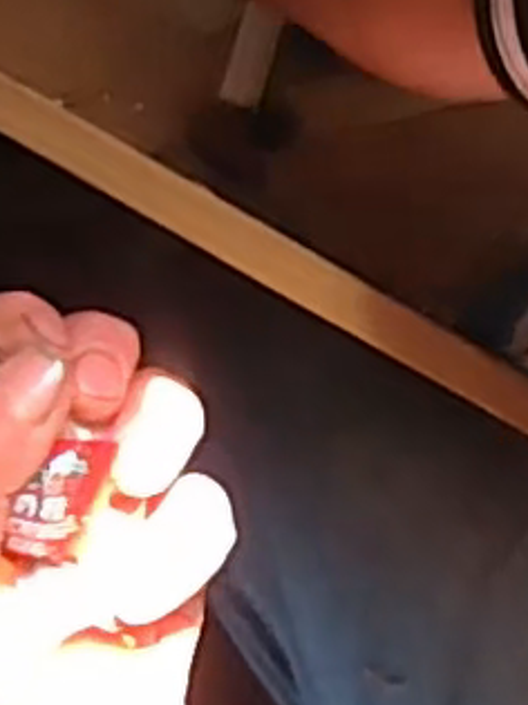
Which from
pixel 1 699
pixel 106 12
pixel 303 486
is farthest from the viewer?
pixel 303 486

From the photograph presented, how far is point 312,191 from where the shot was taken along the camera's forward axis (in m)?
0.380

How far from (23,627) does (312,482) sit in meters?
0.191

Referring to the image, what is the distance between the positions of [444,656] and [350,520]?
5.4 centimetres

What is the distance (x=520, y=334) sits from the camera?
1.257ft

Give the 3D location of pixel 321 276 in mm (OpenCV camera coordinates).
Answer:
(13, -18, 300)

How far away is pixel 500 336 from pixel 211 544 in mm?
133

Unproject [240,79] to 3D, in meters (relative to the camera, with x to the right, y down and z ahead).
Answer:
(-0.007, -0.079, 0.370)

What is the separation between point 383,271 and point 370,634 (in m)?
0.128

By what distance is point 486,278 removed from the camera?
0.388 metres

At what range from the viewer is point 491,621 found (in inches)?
15.95

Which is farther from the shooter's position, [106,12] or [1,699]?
[106,12]

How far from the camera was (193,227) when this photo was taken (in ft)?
0.969

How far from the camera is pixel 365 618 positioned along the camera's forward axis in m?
0.432

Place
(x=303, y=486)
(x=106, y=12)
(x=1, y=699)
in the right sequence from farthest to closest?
1. (x=303, y=486)
2. (x=106, y=12)
3. (x=1, y=699)

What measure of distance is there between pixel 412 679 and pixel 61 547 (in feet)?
0.630

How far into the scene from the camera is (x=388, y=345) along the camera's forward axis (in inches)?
11.92

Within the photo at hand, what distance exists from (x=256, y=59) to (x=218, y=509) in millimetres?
142

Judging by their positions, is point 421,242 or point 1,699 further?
point 421,242

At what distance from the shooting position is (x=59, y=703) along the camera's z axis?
0.876ft

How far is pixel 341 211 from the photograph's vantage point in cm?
38.2

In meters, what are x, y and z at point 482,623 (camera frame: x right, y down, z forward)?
(0.069, 0.085, 0.406)
